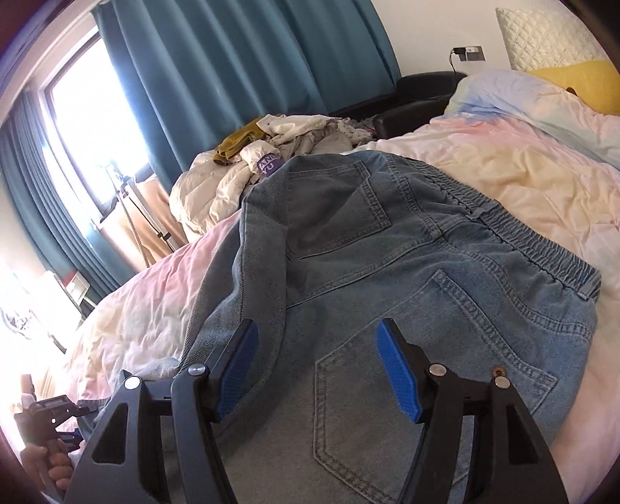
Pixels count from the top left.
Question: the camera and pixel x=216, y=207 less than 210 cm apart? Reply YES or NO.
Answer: YES

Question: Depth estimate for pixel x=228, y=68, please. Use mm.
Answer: about 958 mm

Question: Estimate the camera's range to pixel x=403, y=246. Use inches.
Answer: about 9.7 in

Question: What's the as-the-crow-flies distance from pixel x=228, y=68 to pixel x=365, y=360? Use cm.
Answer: about 151.6 cm

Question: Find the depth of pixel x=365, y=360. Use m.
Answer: about 0.170 m

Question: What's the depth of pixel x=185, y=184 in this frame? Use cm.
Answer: about 94.5 cm

